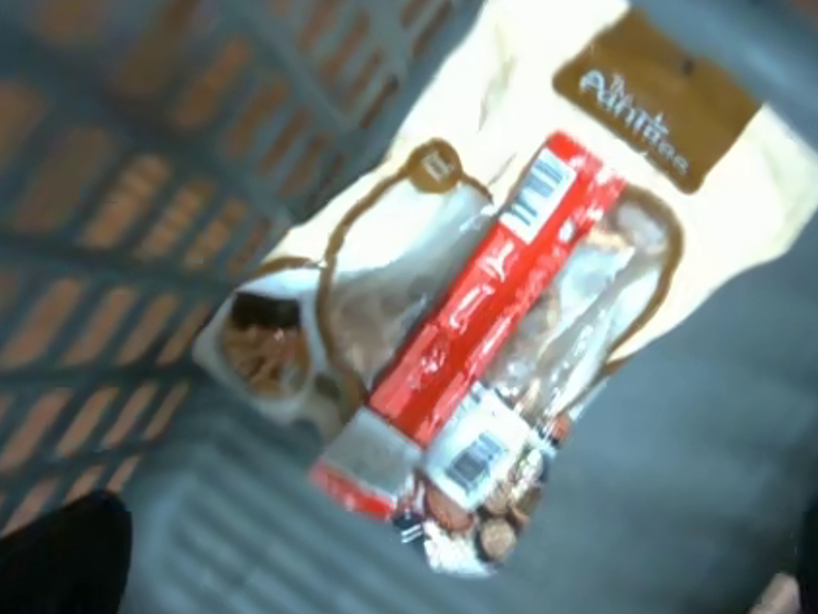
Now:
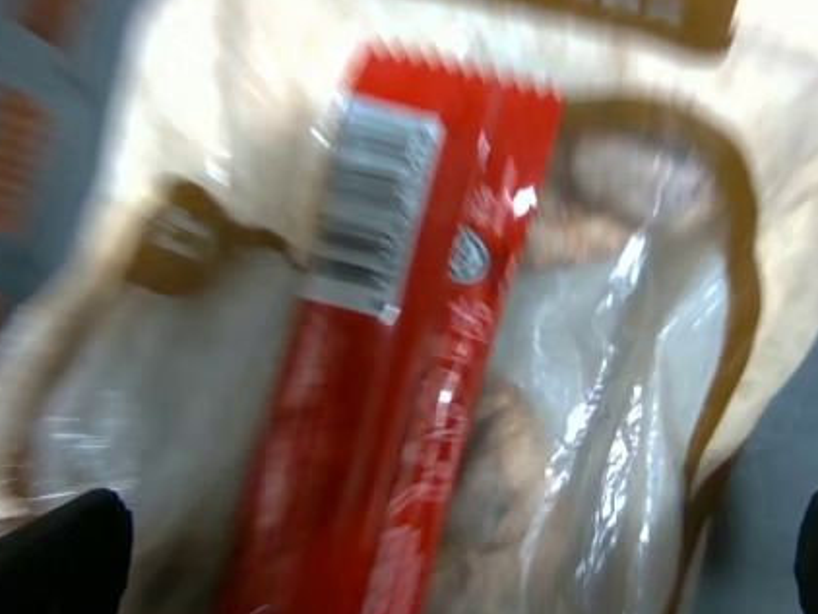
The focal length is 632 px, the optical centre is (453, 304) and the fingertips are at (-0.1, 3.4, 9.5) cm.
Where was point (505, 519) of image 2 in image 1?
[539, 335]
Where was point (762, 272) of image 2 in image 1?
[672, 283]
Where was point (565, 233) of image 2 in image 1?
[603, 236]
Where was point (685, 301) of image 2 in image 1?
[638, 281]
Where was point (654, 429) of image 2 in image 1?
[604, 326]
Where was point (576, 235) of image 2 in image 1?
[608, 238]
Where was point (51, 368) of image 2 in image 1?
[363, 204]
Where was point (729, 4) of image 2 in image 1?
[704, 174]
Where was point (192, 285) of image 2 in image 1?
[433, 190]
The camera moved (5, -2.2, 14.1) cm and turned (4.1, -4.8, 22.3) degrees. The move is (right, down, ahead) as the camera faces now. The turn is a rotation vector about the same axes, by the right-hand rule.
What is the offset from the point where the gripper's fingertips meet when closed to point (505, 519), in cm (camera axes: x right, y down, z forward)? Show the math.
Same point in image 1: (539, 335)
Lens distortion: small
With the camera's turn undone = (539, 335) rotated by (-4.1, 4.8, -22.3) degrees = (607, 334)
Parallax in y = 334 − 519 = -185 px
Pixels from centre = 334 − 304 = 30 px
Depth = (focal length × move down − pixels from centre × move ahead) ÷ parallax = (632 × (-2.2) − 30 × 14.1) ÷ (-185) = (-1390.4 − 423) ÷ (-185) = -1813.4 ÷ (-185) = 9.8 cm
Right of the camera = (x − centre x) × depth ÷ focal length = (505 − 453) × 9.8 ÷ 632 = 0.8 cm
Down from the camera = (y − centre y) × depth ÷ focal length = (519 − 304) × 9.8 ÷ 632 = 3.3 cm
Offset = (right, down, depth) − fingertips = (0.8, 3.3, 9.8) − (-0.1, 3.4, 9.5) = (0.9, -0.1, 0.3) cm
Is that point where the fingertips would close? yes
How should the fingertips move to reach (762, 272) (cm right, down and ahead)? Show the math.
Same point in image 1: (672, 283)
Lens distortion: small
With the camera's turn undone = (672, 283) rotated by (-4.1, 4.8, -22.3) degrees = (714, 233)
Parallax in x = 714 − 762 = -48 px
Pixels from centre = 714 − 453 = 261 px
Depth = (focal length × move right − pixels from centre × move ahead) ÷ parallax = (632 × 5 − 261 × 14.1) ÷ (-48) = (3160 − 3680.1) ÷ (-48) = -520.1 ÷ (-48) = 10.8 cm
Right of the camera = (x − centre x) × depth ÷ focal length = (762 − 453) × 10.8 ÷ 632 = 5.3 cm
Down from the camera = (y − centre y) × depth ÷ focal length = (272 − 304) × 10.8 ÷ 632 = -0.5 cm
Offset = (right, down, depth) − fingertips = (5.3, -0.5, 10.8) − (-0.1, 3.4, 9.5) = (5.4, -3.9, 1.3) cm
Is that point where the fingertips would close? no
